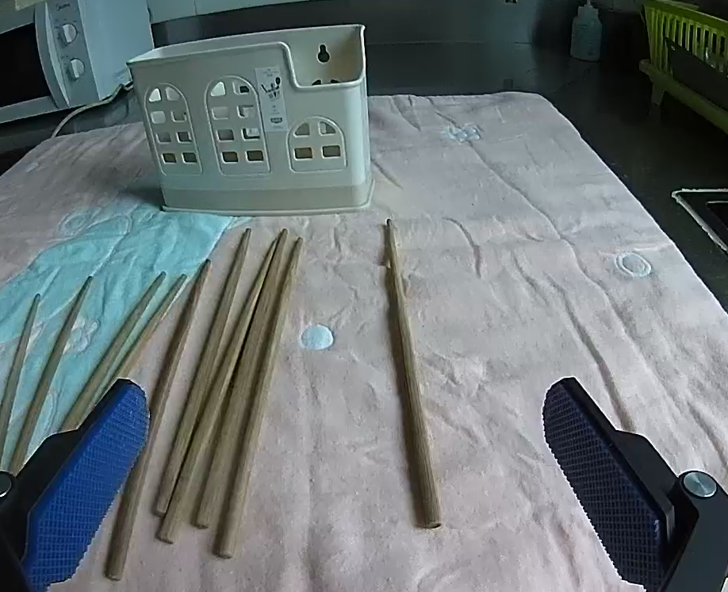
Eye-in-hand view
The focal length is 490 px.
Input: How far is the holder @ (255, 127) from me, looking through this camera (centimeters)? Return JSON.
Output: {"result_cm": 35.6}
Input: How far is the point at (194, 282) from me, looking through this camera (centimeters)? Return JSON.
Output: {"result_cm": 33.8}
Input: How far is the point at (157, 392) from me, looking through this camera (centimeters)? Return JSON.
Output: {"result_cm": 25.7}
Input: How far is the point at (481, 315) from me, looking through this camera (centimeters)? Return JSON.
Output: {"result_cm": 29.6}
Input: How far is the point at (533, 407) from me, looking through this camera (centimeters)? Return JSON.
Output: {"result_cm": 23.9}
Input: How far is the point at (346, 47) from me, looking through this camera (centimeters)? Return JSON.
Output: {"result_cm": 36.2}
